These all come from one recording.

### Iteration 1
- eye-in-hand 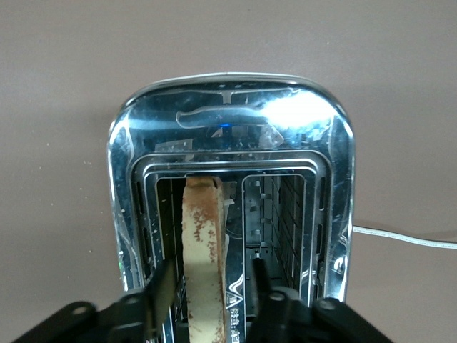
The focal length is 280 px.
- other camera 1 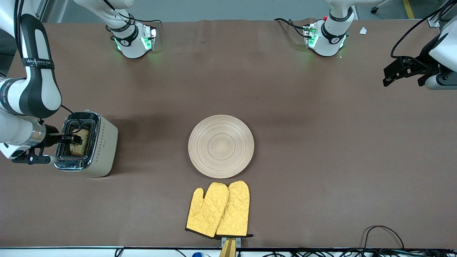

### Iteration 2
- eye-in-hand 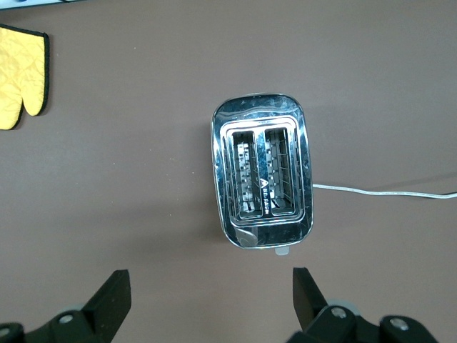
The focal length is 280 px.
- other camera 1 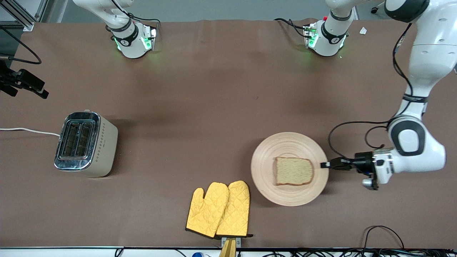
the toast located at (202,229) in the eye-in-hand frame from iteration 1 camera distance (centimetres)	14
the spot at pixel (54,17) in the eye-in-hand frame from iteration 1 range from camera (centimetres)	30
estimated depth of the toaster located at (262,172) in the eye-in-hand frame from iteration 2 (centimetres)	44
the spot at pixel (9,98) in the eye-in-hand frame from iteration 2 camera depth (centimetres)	61
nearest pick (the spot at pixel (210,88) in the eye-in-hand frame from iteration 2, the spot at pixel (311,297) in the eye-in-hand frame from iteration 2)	spot at pixel (311,297) in the eye-in-hand frame from iteration 2
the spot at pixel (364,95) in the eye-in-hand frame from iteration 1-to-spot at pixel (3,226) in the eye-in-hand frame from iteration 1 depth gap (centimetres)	6
